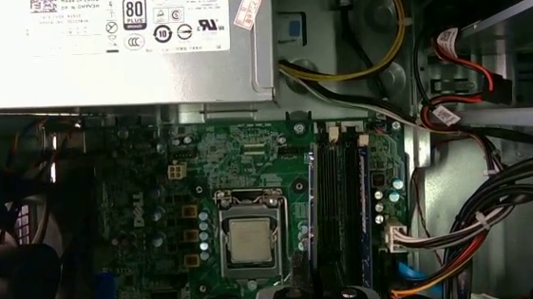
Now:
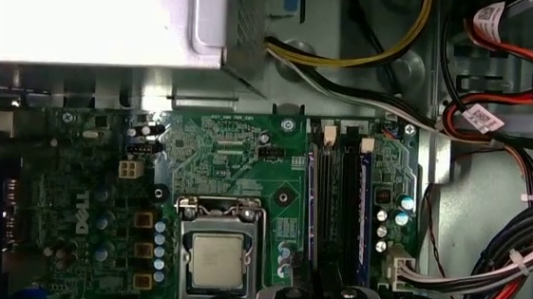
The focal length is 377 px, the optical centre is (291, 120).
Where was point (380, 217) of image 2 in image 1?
[377, 196]
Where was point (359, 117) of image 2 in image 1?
[355, 118]
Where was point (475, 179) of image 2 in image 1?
[451, 162]
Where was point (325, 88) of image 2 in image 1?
[327, 97]
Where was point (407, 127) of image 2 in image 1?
[393, 124]
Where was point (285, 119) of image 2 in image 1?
[297, 123]
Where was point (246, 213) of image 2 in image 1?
[270, 200]
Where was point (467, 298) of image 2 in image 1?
[447, 251]
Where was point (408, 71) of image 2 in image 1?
[392, 79]
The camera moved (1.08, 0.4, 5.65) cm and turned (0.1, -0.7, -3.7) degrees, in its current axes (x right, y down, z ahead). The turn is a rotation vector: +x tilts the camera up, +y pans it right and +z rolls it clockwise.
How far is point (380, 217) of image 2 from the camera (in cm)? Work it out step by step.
In image 1: (377, 196)
Lens distortion: small
Corrected for the turn = (377, 196) rotated by (-0.1, 0.7, 3.7) degrees = (377, 202)
Disparity in y = 202 − 217 = -15 px
Pixels from centre = 202 − 120 = 82 px
Depth = (focal length × move down − pixels from centre × move ahead) / disparity = (377 × 0.4 − 82 × 5.65) / (-15) = (150.8 − 463.3) / (-15) = -312.5 / (-15) = 20.8 cm
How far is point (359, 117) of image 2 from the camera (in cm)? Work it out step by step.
In image 1: (355, 118)
Lens distortion: small
Corrected for the turn = (355, 118) rotated by (-0.1, 0.7, 3.7) degrees = (360, 123)
Disparity in y = 123 − 117 = 6 px, too small to triangulate
Depth by eye ≈ 22.8 cm
